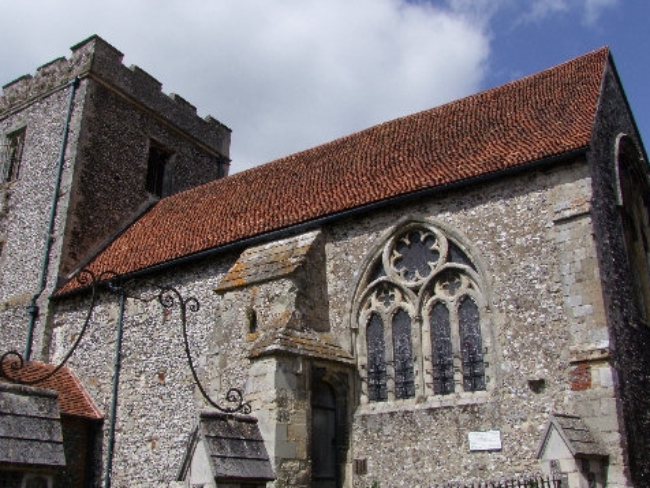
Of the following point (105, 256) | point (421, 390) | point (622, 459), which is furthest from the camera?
point (105, 256)

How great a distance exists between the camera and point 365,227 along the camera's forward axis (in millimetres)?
12460

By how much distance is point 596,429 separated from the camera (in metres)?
9.15

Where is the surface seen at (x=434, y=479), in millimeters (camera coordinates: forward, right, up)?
(10245, 1633, -3489)

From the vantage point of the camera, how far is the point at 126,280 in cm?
1539

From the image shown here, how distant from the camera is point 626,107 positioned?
13984 millimetres

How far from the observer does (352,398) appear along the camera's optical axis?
1163 cm

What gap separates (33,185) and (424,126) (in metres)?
11.1

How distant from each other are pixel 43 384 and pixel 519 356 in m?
9.58

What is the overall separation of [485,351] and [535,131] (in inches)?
155

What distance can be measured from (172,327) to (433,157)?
622cm

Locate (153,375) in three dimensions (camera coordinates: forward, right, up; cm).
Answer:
(1408, -350, -268)

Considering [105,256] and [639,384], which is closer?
[639,384]

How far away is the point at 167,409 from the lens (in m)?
13.5

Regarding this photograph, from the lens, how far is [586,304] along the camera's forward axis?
32.0 feet

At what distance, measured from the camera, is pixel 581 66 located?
46.4ft

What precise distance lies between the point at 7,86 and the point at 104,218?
256 inches

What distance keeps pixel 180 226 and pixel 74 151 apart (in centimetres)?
432

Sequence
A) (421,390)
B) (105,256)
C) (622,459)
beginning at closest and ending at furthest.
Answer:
(622,459)
(421,390)
(105,256)

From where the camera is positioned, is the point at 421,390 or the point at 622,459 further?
the point at 421,390

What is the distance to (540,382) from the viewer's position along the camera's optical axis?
983 centimetres

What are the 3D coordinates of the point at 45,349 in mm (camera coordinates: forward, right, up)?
(16229, -6591, -2482)

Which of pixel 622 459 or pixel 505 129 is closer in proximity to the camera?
pixel 622 459
